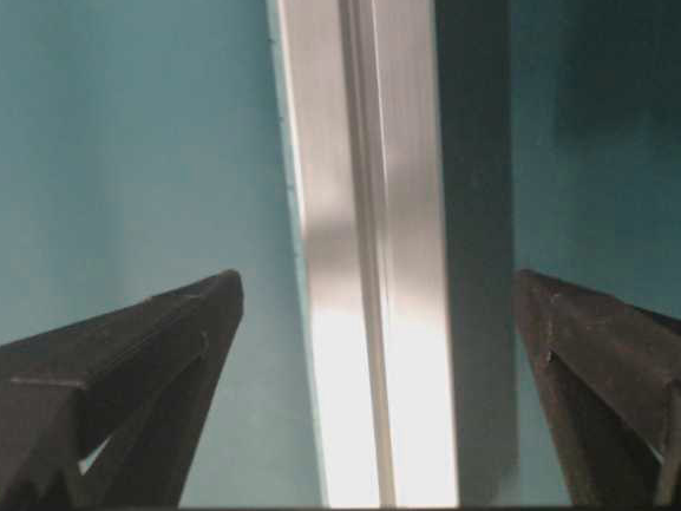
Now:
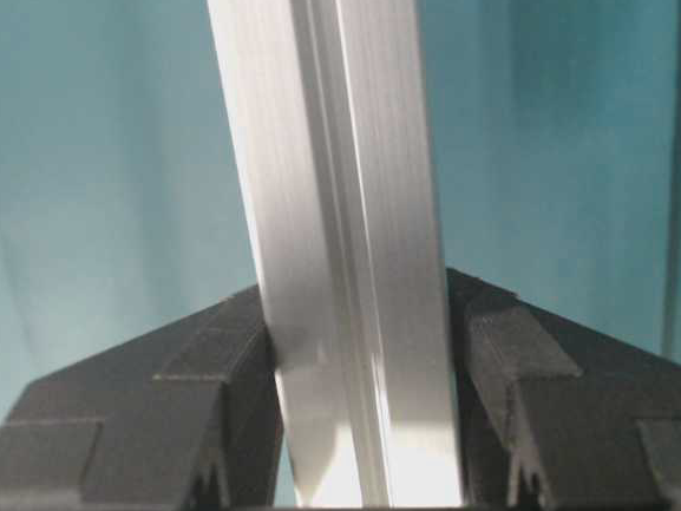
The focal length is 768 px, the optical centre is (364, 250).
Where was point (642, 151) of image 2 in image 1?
out of view
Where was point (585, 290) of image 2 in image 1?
out of view
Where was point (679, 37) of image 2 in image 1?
out of view
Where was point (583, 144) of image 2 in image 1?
out of view
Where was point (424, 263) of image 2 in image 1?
moved
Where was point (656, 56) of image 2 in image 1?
out of view
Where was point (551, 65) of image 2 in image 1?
out of view
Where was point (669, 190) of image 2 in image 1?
out of view
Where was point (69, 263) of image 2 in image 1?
out of view
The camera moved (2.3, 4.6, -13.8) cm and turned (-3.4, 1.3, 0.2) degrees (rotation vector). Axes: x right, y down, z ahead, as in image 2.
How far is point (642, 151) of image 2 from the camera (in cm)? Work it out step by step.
In image 1: out of view, so can't triangulate
Depth by eye: about 34.6 cm
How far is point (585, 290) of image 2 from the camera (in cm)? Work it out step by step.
In image 1: out of view, so can't triangulate
Depth by eye: about 37.3 cm
